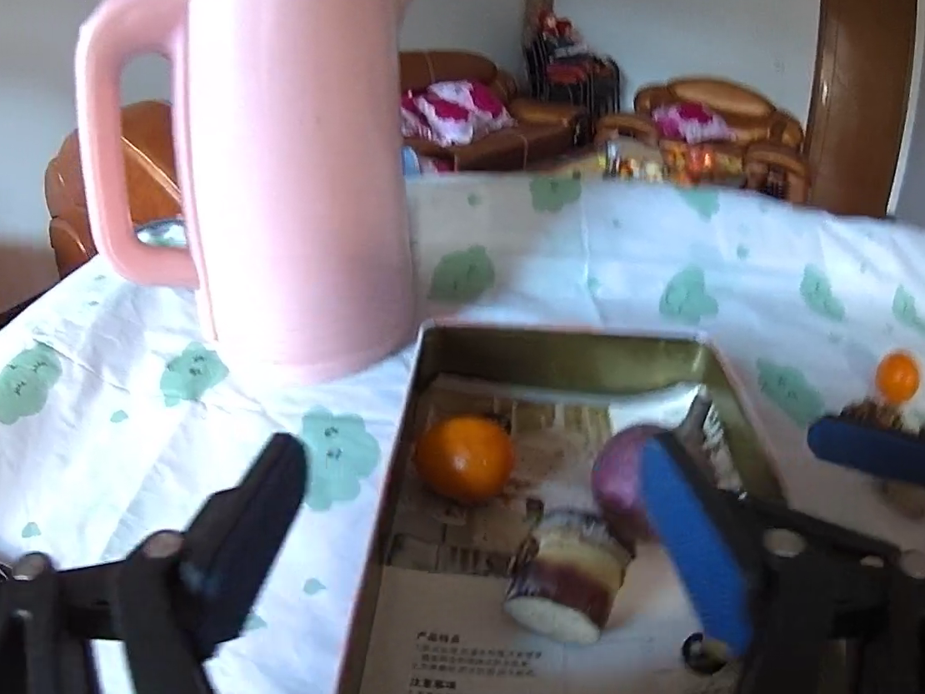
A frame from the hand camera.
Operator: Which side of the pink kettle, left or right, should a spoon go if it must sit between the pink kettle and the larger orange @ (465, 455) in the picture?
[A] right
[B] left
Robot: A
Operator: Moving from the larger orange @ (465, 455) to the pink kettle, does the horizontal pixel coordinate increase?
[A] yes
[B] no
Robot: B
Operator: Starting a slow upward pan at the bottom of the picture, which would a viewer see before the other: the larger orange @ (465, 455) or the pink kettle?
[A] the pink kettle
[B] the larger orange
Robot: B
Operator: In a Cartesian frame with y pointing up over the image, would subtracting the y of the larger orange @ (465, 455) from the y of the pink kettle give a positive or negative number?
[A] negative
[B] positive
Robot: B
